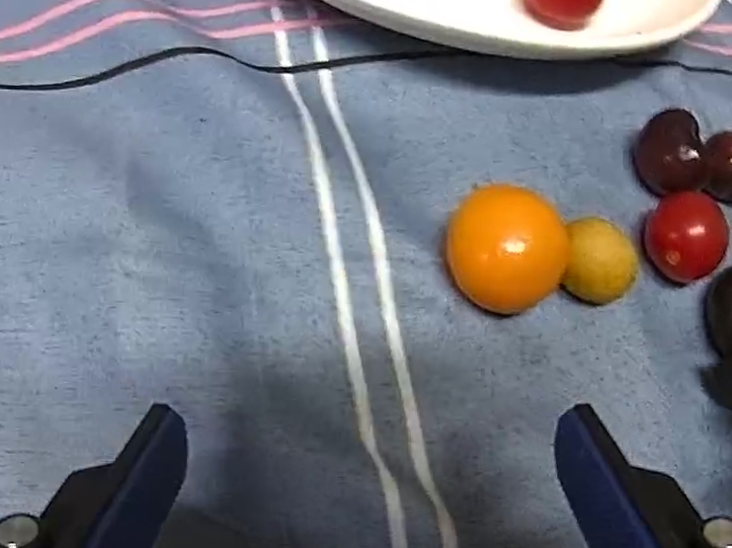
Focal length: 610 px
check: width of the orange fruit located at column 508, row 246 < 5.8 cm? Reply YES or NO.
YES

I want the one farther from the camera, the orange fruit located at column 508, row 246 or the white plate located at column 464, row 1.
the white plate

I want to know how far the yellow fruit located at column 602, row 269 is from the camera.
17.4 cm

